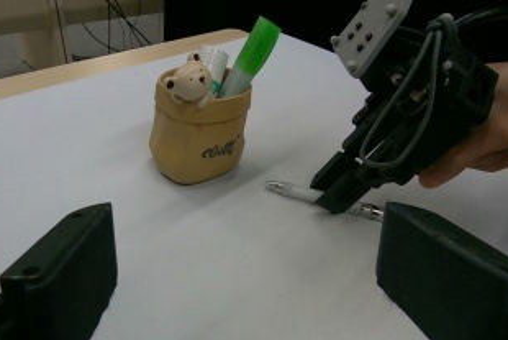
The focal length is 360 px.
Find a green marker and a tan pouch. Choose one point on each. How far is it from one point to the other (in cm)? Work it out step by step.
Green marker: at (261, 40), depth ≈ 27.5 cm
Tan pouch: at (197, 137), depth ≈ 27.5 cm
Offset in the image plane ≈ 9.0 cm
Depth offset = 27.5 - 27.5 = 0.0 cm
Total distance = √(offset in the image plane² + depth offset²) = √(9.0² + 0.0²) = 9.0 cm
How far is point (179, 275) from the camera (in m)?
0.237
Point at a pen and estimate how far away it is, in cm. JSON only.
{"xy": [362, 209], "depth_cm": 29.4}
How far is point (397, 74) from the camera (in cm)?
22.6
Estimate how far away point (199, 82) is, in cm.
24.1
